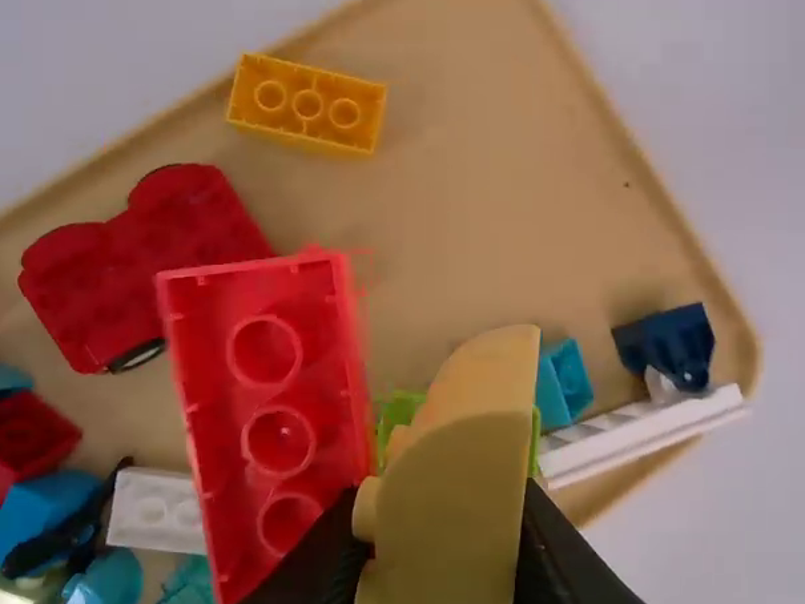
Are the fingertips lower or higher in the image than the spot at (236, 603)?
The fingertips are higher in the image.
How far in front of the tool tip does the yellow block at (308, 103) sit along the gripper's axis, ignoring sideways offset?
The forward distance from the fingertips along the gripper's pointing direction to the yellow block at (308, 103) is 19 centimetres.
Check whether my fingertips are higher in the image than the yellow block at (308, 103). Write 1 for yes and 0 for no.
0.
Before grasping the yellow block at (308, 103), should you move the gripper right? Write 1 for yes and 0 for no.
0
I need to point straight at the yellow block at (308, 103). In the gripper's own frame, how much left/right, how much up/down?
To line the gripper up with the yellow block at (308, 103) in its own frame, it should move 6 centimetres to the left and 6 centimetres up.
